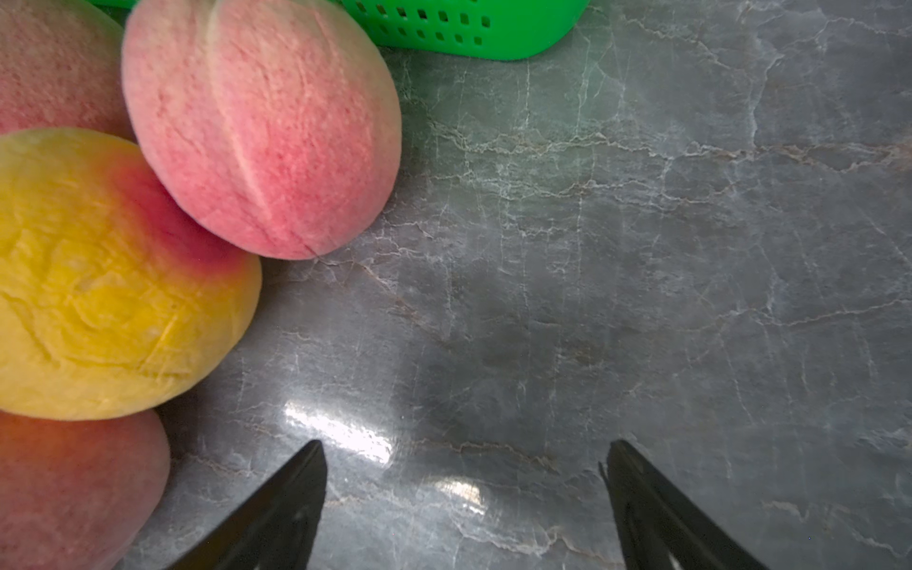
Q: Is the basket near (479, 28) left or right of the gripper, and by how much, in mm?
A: Right 5 millimeters
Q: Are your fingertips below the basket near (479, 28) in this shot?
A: Yes
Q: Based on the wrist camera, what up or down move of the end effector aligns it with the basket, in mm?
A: Up 111 millimeters
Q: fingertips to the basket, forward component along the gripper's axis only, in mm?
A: 77 millimeters
